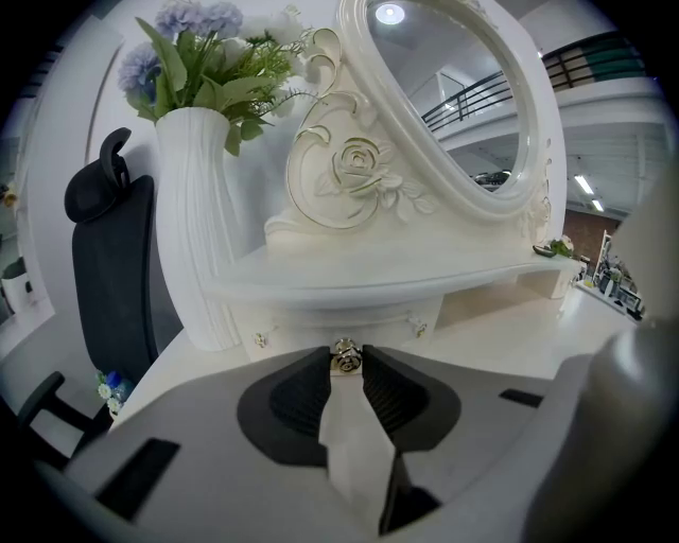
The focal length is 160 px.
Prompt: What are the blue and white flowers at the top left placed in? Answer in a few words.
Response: A tall white vase

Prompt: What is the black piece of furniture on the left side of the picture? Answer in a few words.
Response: An office chair

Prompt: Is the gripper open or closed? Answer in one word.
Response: Closed

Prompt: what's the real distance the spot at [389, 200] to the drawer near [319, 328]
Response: 0.179 m

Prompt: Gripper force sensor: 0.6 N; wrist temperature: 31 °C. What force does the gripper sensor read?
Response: The gripper force sensor reads 0.6 N.

